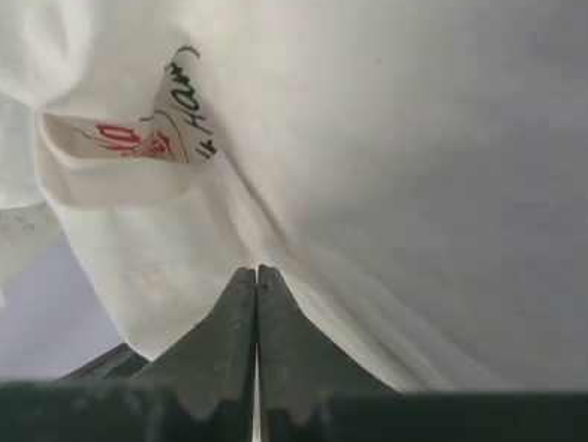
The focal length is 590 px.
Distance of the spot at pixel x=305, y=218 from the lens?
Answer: 0.140 m
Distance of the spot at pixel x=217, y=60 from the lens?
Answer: 0.138 m
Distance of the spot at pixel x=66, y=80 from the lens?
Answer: 0.131 m
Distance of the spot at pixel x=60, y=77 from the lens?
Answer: 0.131 m
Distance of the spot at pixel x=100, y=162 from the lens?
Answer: 0.157 m
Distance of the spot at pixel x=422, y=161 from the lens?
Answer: 0.096 m
